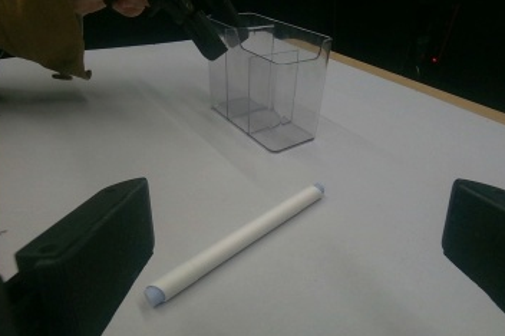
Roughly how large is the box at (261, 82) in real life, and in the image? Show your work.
Actual size ~ 13.0 cm
Opposite edges: (253, 138), (272, 19)
Apparent size = sqrt((272 - 253)**2 + (138 - 19)**2) = 121 px
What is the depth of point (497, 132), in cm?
36.6
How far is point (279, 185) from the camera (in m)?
0.26
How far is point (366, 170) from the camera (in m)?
0.29
